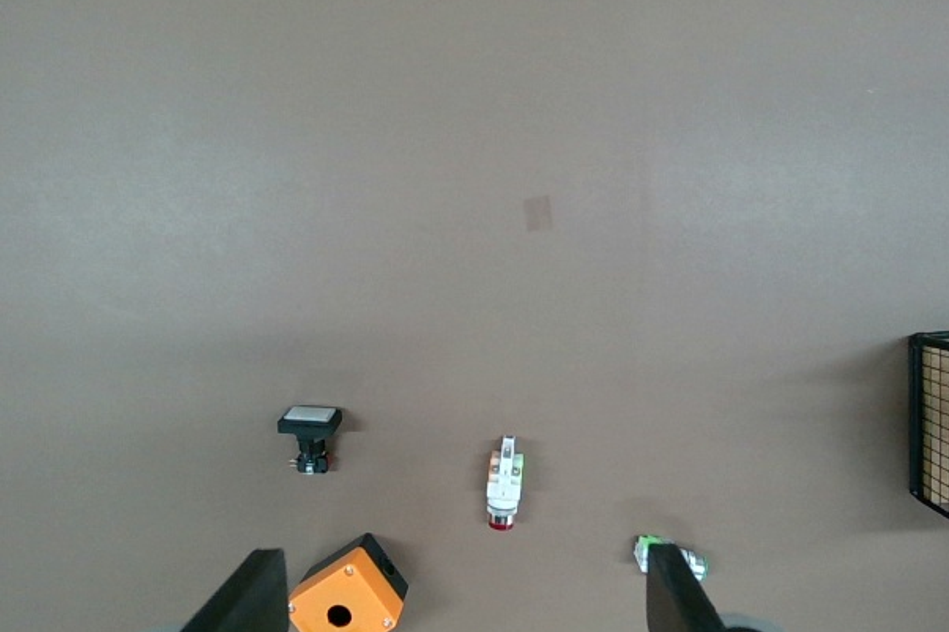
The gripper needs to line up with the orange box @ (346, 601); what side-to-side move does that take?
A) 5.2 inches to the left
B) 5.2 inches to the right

A

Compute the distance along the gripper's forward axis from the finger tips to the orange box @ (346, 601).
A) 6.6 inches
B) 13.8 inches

B

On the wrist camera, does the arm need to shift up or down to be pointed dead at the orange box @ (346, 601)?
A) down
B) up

A

